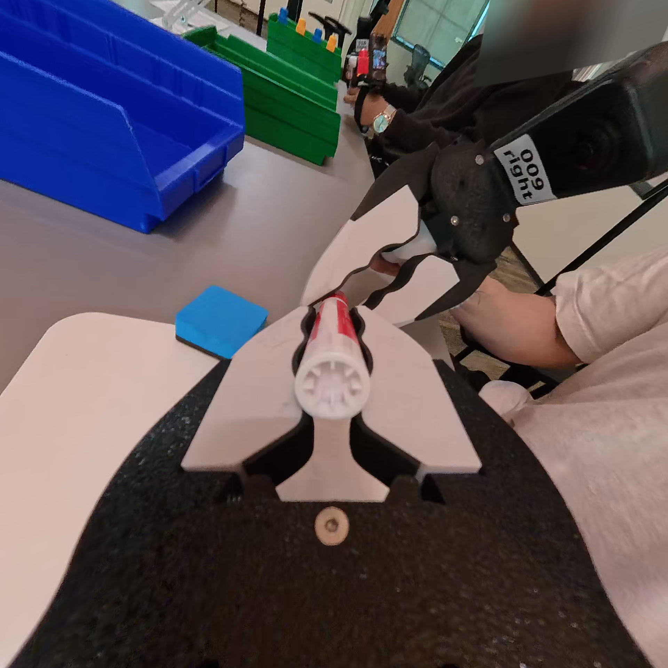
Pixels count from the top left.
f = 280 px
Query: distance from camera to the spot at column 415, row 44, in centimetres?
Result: I'd estimate 474.9cm.
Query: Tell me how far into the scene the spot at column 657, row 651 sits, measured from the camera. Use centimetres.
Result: That's 17.3cm.
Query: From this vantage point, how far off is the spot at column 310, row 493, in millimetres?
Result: Its depth is about 176mm.
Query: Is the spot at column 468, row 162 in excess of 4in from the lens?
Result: yes
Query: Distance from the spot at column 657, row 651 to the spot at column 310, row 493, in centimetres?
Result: 23.5cm or so.
